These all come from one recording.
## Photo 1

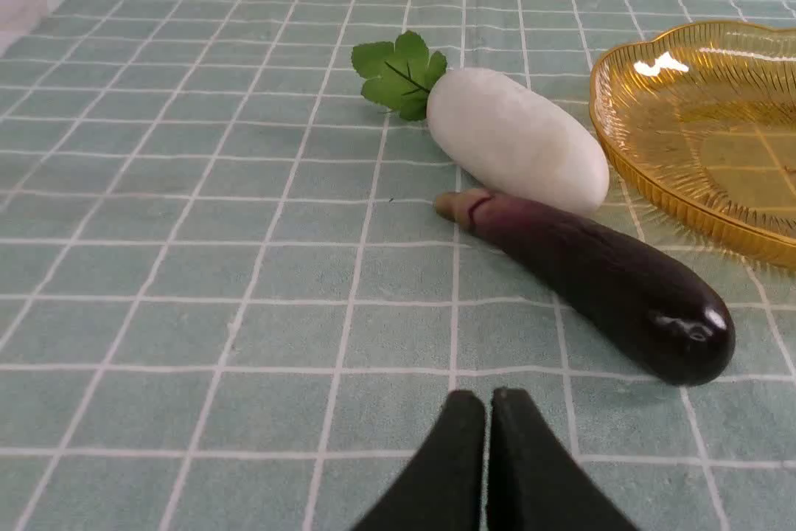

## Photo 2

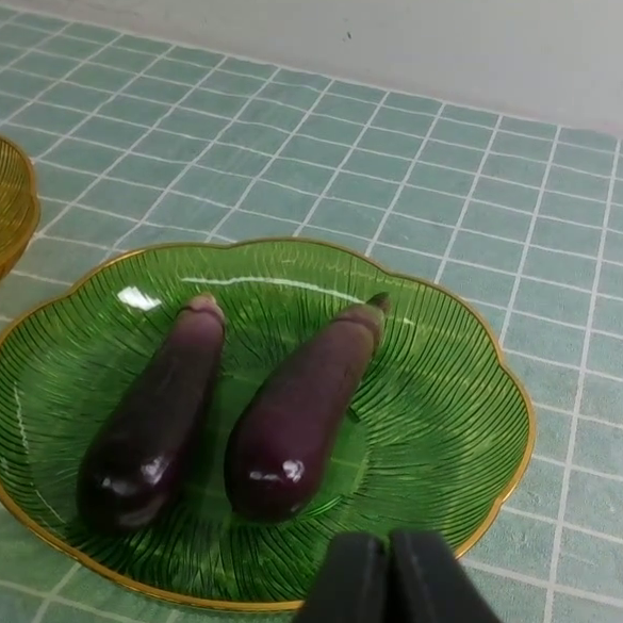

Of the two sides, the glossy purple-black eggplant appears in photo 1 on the right.
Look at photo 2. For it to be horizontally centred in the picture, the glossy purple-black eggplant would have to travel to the right.
